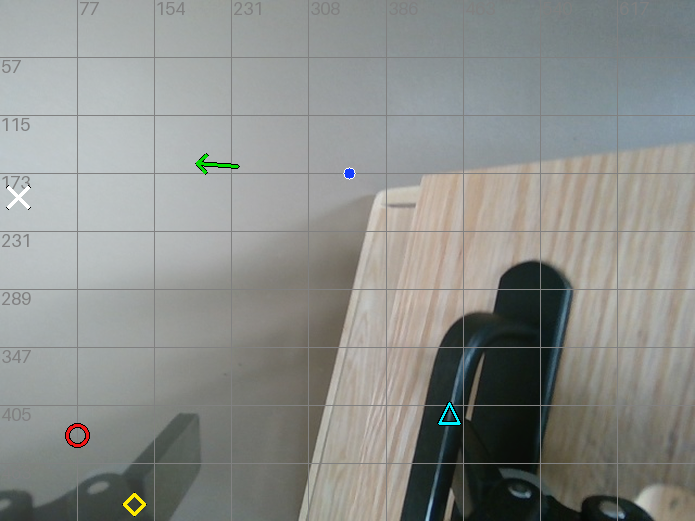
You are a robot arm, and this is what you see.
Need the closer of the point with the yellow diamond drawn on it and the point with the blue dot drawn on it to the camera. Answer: The point with the yellow diamond drawn on it
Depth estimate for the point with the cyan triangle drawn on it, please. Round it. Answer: 5 in
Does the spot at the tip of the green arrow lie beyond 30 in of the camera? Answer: No
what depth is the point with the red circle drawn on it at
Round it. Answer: 12 in
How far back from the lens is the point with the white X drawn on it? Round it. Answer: 10 in
